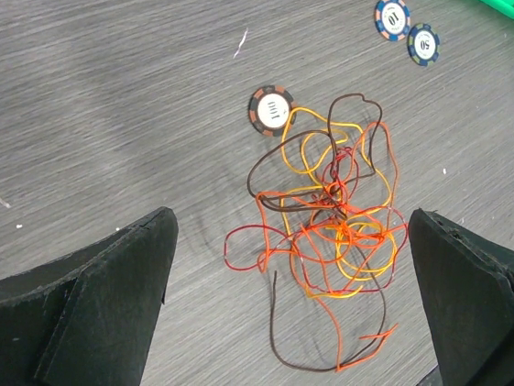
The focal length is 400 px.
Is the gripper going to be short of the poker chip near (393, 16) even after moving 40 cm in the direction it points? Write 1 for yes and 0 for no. 0
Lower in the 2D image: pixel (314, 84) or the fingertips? the fingertips
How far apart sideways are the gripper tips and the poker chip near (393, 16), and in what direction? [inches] right by 3.3
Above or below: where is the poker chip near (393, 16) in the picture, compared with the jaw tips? above
